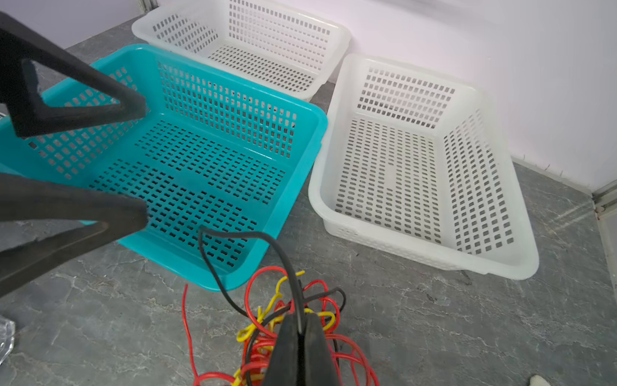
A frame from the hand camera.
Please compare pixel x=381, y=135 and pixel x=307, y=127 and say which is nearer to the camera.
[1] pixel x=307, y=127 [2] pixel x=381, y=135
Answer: [1] pixel x=307, y=127
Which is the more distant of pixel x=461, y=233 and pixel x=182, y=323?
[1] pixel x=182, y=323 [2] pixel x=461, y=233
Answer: [2] pixel x=461, y=233
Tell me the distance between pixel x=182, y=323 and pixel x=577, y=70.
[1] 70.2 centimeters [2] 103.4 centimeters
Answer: [1] 70.2 centimeters
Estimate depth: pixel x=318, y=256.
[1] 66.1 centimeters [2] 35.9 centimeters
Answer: [2] 35.9 centimeters
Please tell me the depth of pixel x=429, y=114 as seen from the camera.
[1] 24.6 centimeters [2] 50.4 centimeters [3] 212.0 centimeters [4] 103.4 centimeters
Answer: [2] 50.4 centimeters
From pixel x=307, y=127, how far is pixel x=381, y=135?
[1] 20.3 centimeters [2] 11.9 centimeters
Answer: [1] 20.3 centimeters
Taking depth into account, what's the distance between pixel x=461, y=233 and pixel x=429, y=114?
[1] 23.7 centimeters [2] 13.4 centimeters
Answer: [1] 23.7 centimeters
